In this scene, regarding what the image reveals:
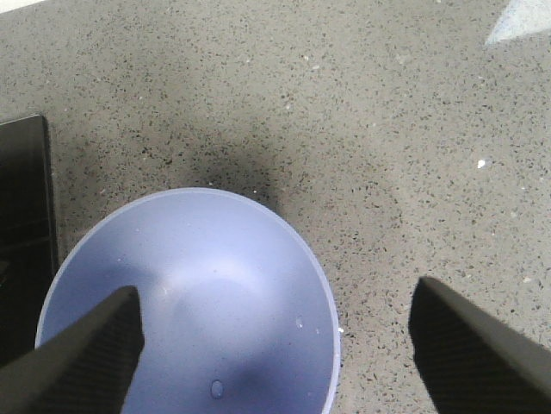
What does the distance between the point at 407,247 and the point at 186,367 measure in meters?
0.158

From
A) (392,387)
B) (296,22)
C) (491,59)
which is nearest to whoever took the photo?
(392,387)

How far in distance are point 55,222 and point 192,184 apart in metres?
0.102

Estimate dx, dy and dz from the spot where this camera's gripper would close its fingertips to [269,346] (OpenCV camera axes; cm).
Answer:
(-0.7, 5.8, 14.0)

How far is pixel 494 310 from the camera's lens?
0.260 m

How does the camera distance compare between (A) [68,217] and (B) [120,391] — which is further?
(A) [68,217]

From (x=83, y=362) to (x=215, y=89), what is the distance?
0.264 m

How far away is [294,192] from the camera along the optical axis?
29.2 cm

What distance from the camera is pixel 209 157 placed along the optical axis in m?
0.307

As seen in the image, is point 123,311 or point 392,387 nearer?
point 123,311

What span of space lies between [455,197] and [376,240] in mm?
60

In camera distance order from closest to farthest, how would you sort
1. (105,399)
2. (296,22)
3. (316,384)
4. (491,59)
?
(105,399) < (316,384) < (491,59) < (296,22)

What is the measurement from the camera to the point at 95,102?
0.329 meters

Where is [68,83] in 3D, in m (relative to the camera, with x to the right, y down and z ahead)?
(-0.167, -0.091, 0.337)

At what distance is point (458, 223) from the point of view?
0.902ft

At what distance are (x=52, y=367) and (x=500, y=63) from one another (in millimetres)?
326

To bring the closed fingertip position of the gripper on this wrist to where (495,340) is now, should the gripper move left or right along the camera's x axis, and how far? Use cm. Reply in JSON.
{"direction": "right", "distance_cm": 4.1}

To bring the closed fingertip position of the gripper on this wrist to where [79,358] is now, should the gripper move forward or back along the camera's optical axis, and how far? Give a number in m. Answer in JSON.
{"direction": "back", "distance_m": 0.035}

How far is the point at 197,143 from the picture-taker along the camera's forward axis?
1.020ft

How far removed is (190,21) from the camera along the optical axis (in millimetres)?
341

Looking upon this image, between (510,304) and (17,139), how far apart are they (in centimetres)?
36.1

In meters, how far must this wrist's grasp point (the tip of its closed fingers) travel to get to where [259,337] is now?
0.153

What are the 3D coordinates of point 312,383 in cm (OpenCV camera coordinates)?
(1.8, 9.8, 22.4)

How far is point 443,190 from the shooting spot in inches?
11.09

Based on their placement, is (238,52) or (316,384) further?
(238,52)

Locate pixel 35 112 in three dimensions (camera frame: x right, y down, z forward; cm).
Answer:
(-19.0, -6.7, 33.2)

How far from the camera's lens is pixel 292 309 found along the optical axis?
0.255 meters
